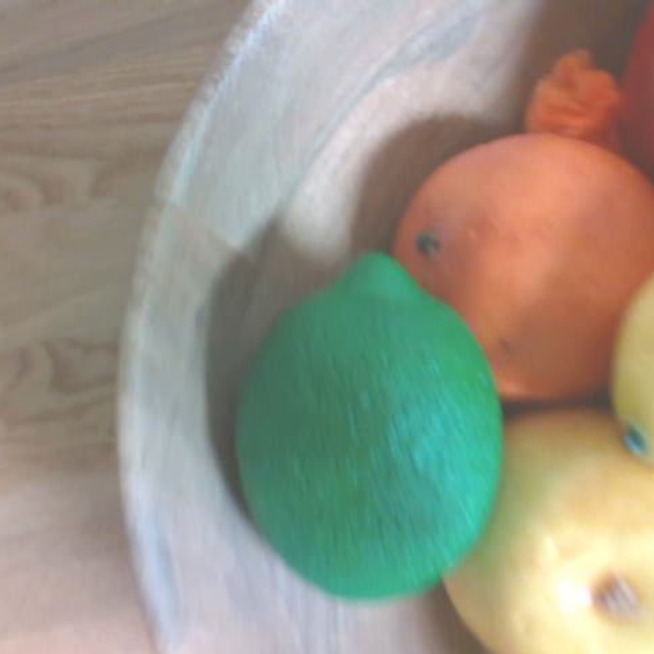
Input: Ignoring horizontal offset, is the orange fruit seen at column 541, row 259 down or up from the green lemon seen at column 369, row 428 in the frame?
Output: up
Input: Is the orange fruit seen at column 541, row 259 down or up from the basket seen at column 177, row 408, going by the image?
Output: up
Input: Based on the image, is the green lemon seen at column 369, row 428 less than 10 centimeters across? Write 1 for yes and 0 for no.
Output: 1
Input: Along the horizontal axis of the image, is the orange fruit seen at column 541, row 259 left or right of the basket seen at column 177, row 408?
Output: right
Input: The green lemon seen at column 369, row 428 doesn't move. Which way, right or left, does the basket seen at column 177, row 408 need to travel in the image to reach it?
Output: right
